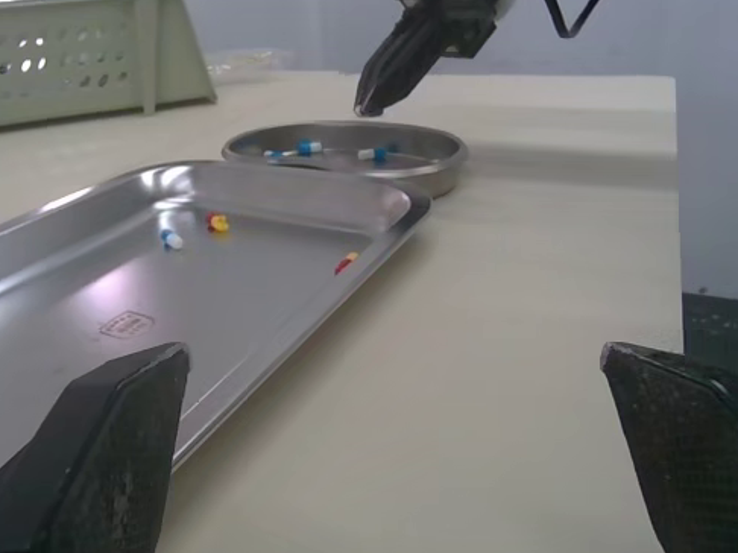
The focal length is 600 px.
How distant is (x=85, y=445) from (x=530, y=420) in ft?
0.517

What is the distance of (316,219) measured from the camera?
34.1cm

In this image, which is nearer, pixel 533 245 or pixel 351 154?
pixel 533 245

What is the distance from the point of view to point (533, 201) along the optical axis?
0.357 metres

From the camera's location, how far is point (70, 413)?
6.9 cm

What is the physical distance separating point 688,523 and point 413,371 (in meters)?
0.144

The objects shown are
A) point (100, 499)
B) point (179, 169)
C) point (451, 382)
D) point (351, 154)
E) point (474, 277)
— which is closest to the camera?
point (100, 499)

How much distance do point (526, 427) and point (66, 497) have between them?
0.158 meters

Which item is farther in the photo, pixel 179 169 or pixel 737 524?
pixel 179 169

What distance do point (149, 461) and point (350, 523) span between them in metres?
0.095

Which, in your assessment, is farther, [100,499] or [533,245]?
[533,245]

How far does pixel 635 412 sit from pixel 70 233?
31.8 cm

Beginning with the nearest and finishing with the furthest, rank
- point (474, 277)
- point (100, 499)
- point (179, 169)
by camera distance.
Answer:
point (100, 499)
point (474, 277)
point (179, 169)

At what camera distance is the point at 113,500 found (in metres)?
0.067

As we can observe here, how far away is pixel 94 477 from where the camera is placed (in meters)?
0.063

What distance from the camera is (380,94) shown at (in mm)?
415

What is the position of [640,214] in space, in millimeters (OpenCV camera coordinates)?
(148, -33, 332)

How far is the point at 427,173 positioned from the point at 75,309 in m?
0.205

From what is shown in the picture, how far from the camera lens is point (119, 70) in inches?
23.82

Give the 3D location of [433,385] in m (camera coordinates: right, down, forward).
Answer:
(0.023, 0.039, 0.212)

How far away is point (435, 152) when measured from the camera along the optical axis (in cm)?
41.1

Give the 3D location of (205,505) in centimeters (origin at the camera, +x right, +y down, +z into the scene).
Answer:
(-4.7, 6.6, 16.8)

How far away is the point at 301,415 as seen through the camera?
20.1 centimetres
